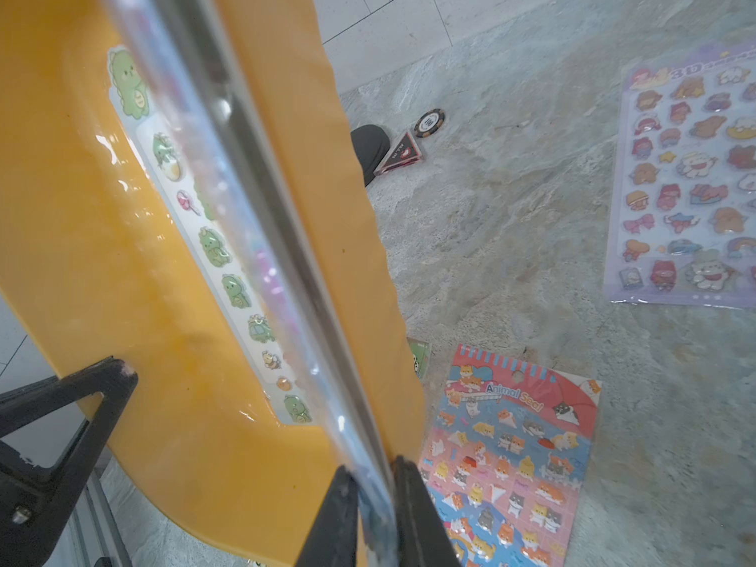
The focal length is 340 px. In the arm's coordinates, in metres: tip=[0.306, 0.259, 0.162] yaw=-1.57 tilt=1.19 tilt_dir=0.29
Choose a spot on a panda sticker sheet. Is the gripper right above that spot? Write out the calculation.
Panda sticker sheet: pixel (727, 230)
Going straight down, the gripper lands at: (527, 515)
Error right in the picture ≈ 0.146 m
Error up in the picture ≈ 0.125 m
Picture right, in the arm's axes = (cos(yaw), sin(yaw)) = (cos(-1.57), sin(-1.57)) = (0.001, -1.000)
Picture up, in the arm's axes = (-sin(yaw), cos(yaw)) = (1.000, 0.001)
Move = error right × picture right + error up × picture up = 0.146 × (0.001, -1.000) + 0.125 × (1.000, 0.001) = (0.125, -0.146) m
Target = tip + move = (0.306, 0.259) + (0.125, -0.146) = (0.431, 0.113) m
Distance to move = √(0.125² + (-0.146)²) = 0.192 m
Lined up (within 0.02 m)? 0.192 ≥ 0.02, so no
